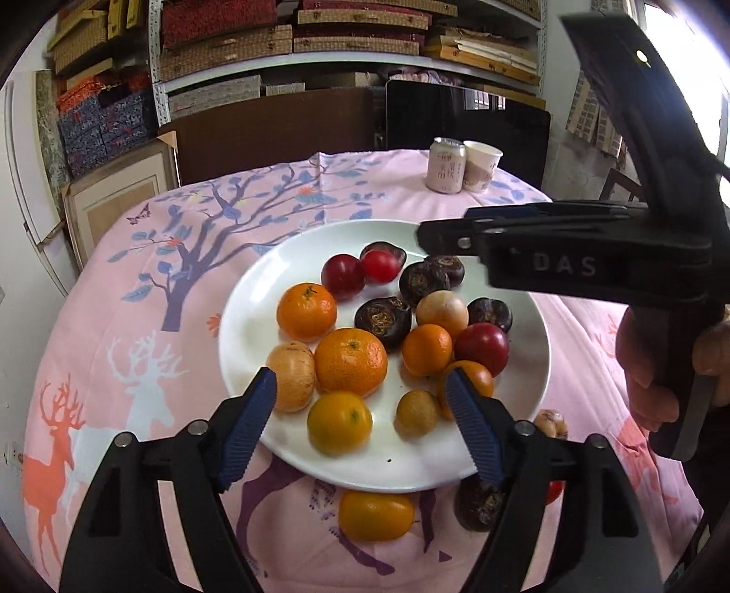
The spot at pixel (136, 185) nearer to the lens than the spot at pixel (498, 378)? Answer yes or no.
no
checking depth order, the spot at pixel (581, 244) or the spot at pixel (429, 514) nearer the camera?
the spot at pixel (581, 244)
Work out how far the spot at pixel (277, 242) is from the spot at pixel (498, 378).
280mm
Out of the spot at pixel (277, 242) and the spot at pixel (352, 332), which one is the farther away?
the spot at pixel (277, 242)
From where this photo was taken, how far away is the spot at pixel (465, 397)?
99mm
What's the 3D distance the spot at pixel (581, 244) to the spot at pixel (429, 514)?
162mm
